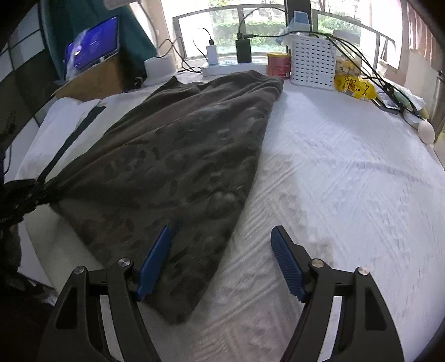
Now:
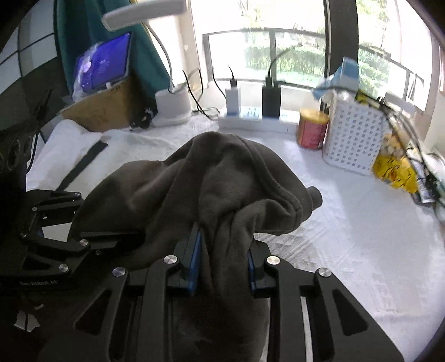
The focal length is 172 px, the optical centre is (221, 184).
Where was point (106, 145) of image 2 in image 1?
[104, 107]
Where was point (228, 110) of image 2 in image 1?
[209, 63]
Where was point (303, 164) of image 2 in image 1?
hidden
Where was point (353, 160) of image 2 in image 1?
[315, 79]
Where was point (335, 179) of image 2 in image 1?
[303, 91]
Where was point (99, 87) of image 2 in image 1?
[93, 63]
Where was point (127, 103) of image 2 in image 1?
[119, 73]
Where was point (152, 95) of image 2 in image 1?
[141, 64]
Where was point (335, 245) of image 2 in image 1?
[311, 119]
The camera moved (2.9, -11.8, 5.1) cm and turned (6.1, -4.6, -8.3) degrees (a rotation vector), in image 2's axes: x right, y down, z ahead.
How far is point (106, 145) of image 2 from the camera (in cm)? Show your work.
In image 1: (104, 107)
Lens distortion: too large to triangulate
Depth ≈ 36.4 cm
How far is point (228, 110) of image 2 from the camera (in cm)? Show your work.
In image 1: (209, 63)
Lens distortion: too large to triangulate
Depth ≈ 35.2 cm
